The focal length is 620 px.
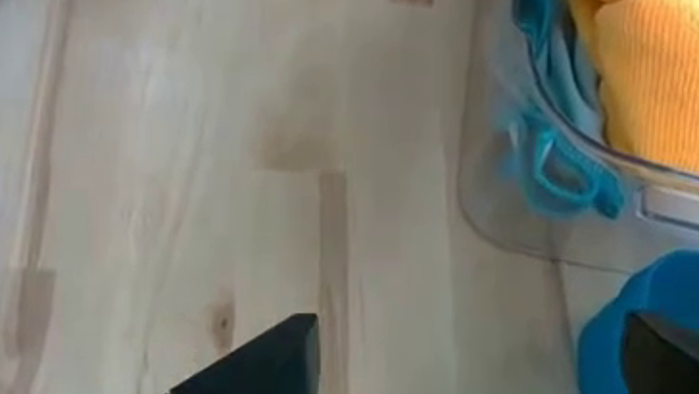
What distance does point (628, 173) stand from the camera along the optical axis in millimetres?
179

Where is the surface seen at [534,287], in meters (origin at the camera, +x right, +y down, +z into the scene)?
(0.081, 0.039, 0.265)

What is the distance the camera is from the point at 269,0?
0.306 metres

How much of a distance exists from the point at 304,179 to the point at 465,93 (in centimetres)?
9.1

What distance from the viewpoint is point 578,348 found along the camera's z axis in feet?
0.836

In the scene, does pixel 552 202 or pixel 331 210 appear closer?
pixel 552 202

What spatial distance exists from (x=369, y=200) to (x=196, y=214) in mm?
71

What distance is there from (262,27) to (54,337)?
158mm

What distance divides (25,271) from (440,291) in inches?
6.20

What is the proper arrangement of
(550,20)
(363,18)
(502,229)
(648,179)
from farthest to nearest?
(363,18), (502,229), (550,20), (648,179)

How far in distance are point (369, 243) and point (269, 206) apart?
4.4 centimetres

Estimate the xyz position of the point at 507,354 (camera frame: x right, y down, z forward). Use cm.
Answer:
(6.6, 6.6, 25.1)

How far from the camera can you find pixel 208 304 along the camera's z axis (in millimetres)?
245

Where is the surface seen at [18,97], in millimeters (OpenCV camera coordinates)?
(-131, -39, 270)

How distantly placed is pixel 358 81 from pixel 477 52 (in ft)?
0.210

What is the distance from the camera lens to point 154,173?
26.4 centimetres

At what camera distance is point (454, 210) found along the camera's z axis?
275 millimetres

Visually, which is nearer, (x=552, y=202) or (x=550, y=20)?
(x=552, y=202)

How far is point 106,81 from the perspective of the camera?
278 mm

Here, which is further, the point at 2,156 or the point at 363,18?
the point at 363,18

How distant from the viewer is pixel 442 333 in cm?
25.2

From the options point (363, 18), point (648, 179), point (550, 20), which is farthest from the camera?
point (363, 18)

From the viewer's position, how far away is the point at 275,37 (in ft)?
0.980
